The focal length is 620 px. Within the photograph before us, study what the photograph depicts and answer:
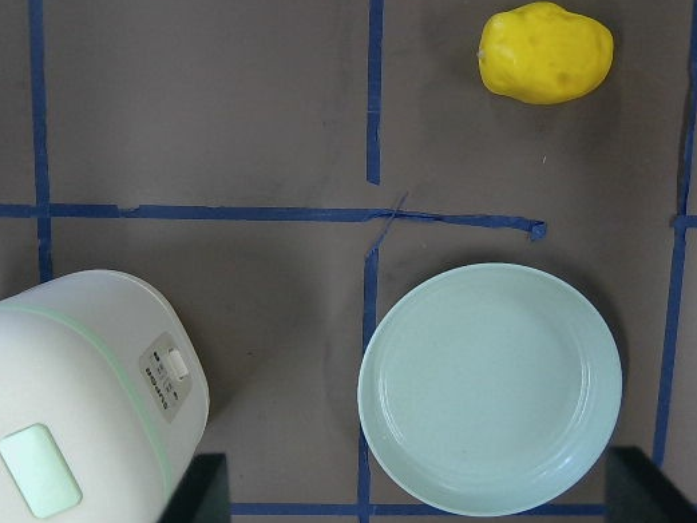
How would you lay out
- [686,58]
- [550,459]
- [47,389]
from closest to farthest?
[47,389] < [686,58] < [550,459]

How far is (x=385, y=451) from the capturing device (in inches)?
18.58

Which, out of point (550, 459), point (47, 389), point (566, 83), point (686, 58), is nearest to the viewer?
point (47, 389)

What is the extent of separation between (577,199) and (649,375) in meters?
0.153

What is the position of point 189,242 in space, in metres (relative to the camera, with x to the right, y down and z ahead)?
(-0.119, -0.014, 0.467)

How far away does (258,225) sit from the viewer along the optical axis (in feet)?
1.521

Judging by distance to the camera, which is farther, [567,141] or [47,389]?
[567,141]

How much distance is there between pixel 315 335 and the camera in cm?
47.9

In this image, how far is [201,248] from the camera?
46.7 centimetres

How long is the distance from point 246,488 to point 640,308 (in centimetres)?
34.0

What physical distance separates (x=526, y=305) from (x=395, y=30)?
22.4 cm

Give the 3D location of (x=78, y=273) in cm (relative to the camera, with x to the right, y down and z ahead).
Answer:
(-18.5, 0.8, 43.2)

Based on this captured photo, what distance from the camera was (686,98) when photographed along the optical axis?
44.2 centimetres

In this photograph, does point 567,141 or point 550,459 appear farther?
point 550,459

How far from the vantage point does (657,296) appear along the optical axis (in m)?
0.470

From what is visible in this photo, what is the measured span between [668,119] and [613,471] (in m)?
0.383

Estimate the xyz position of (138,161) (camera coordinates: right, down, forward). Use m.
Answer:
(-0.154, -0.074, 0.456)

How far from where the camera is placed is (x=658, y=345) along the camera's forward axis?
0.477m

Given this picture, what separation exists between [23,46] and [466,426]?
43.0 cm

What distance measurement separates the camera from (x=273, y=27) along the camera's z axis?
0.437m

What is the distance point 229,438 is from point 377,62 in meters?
0.309

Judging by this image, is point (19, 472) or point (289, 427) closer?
point (19, 472)

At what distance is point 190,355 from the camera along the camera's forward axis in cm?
43.8
